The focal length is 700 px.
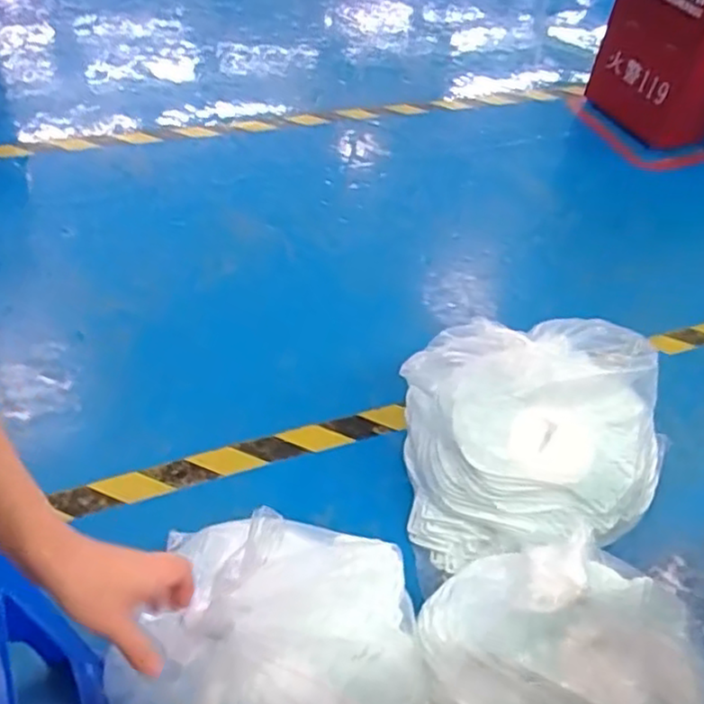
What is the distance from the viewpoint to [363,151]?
184.4 centimetres

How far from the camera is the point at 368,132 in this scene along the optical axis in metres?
1.89

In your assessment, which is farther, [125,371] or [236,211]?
[236,211]

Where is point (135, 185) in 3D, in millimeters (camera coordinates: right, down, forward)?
(-495, -382, 1592)

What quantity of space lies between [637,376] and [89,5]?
86.21 inches

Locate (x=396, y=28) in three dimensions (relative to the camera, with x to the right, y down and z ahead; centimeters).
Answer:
(15.0, -108.7, 233.9)

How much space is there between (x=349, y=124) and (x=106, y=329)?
947 mm

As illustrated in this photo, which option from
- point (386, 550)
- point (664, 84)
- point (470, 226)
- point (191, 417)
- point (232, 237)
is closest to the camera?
point (386, 550)

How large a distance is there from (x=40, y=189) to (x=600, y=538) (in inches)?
53.31

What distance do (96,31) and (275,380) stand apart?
1629mm

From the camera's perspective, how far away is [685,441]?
1227mm

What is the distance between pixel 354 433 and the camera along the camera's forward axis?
120.1cm

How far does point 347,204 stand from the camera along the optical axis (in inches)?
65.31

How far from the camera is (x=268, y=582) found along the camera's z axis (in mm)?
637

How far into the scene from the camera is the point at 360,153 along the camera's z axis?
6.051ft

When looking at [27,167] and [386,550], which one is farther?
[27,167]

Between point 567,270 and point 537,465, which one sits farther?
point 567,270

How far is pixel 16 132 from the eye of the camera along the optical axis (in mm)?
1771

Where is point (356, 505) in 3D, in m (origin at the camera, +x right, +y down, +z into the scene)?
(0.008, 0.245, 1.109)

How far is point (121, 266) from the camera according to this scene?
1414 mm

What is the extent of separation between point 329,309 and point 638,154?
1.14m

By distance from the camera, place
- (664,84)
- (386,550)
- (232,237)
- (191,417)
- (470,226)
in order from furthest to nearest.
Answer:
(664,84)
(470,226)
(232,237)
(191,417)
(386,550)

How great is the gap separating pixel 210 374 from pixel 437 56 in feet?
5.06
